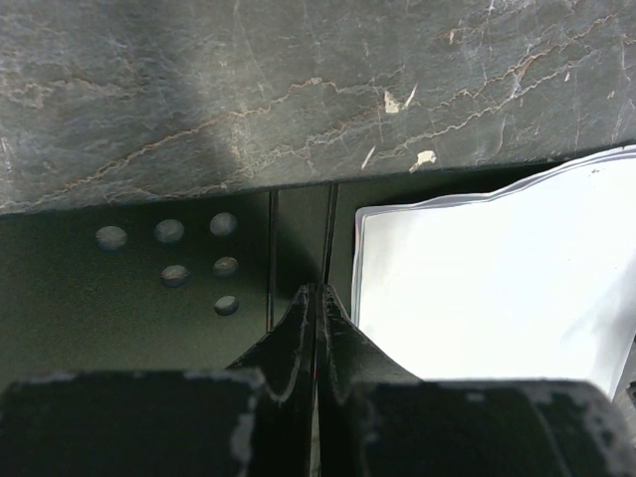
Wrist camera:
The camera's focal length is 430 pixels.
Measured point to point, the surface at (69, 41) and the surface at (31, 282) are 6.0 cm apart.
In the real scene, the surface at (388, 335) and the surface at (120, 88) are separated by 13.5 cm, point to point.
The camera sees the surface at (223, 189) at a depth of 12.2 cm.
